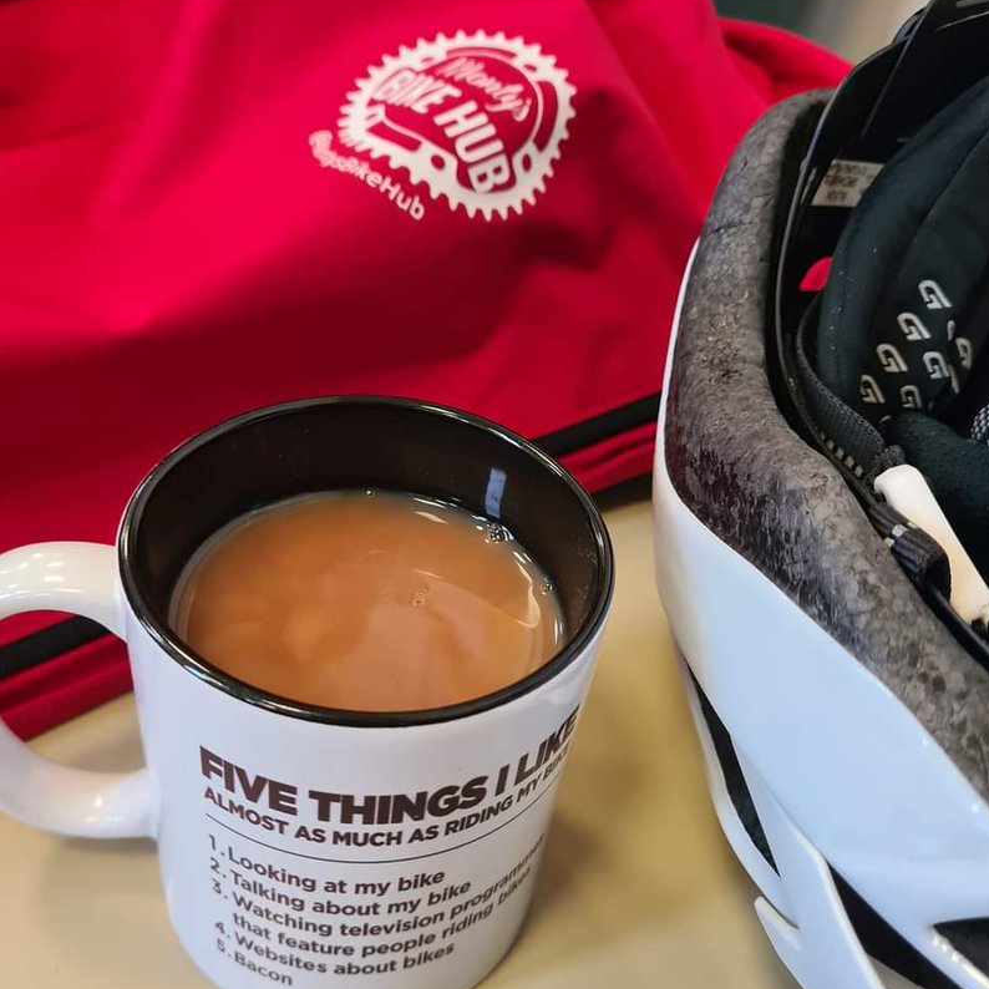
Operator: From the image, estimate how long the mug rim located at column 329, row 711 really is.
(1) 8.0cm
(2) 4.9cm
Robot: (1)
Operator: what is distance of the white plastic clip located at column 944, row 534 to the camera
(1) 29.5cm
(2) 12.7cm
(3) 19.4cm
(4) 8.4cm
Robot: (1)
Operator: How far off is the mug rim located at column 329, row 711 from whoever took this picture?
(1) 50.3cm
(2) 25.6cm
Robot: (2)
